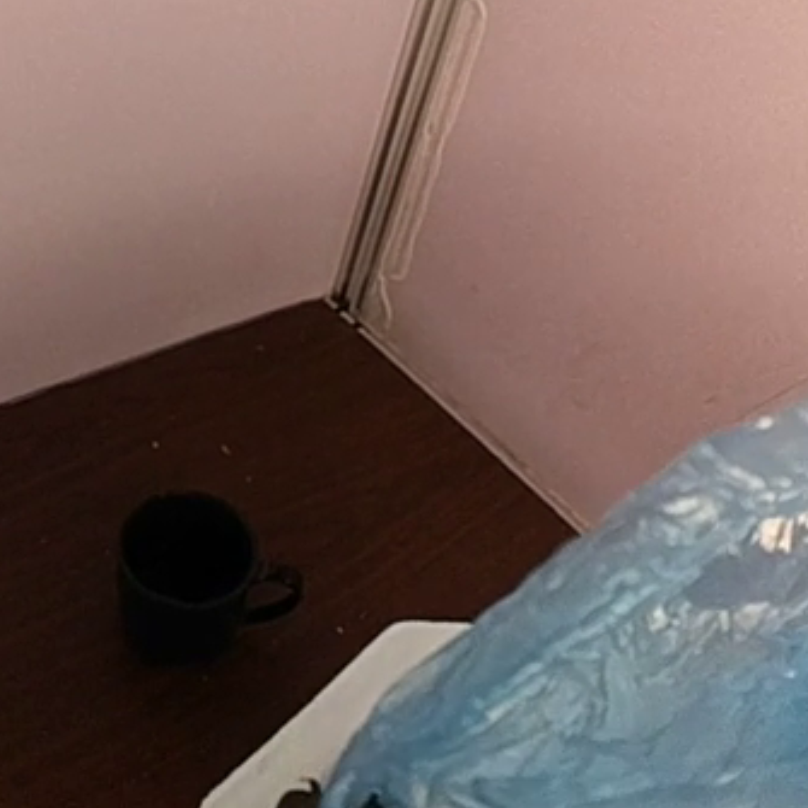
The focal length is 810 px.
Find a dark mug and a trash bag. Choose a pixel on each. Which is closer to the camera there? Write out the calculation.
Dark mug: at (191, 565), depth ≈ 54.6 cm
Trash bag: at (760, 727), depth ≈ 17.7 cm
Depths: 17.7 < 54.6
Answer: trash bag
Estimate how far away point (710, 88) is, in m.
0.536
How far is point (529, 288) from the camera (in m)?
0.738
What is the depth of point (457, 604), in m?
0.611
